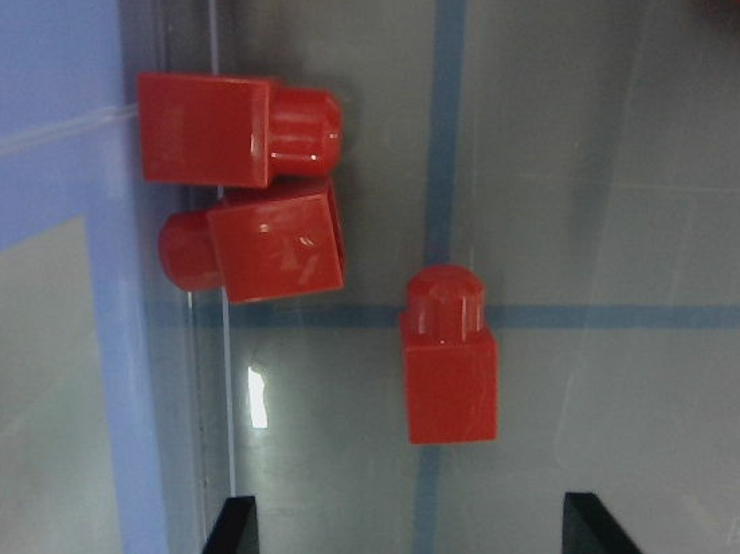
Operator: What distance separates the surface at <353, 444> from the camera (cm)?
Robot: 26.1 cm
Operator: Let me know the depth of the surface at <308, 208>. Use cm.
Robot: 19.0 cm
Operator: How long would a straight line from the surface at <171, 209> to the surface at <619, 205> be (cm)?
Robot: 16.1 cm
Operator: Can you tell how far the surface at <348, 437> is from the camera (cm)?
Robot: 26.0 cm
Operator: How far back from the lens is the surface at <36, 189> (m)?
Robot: 0.146 m
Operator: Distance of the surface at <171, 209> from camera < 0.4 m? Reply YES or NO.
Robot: YES
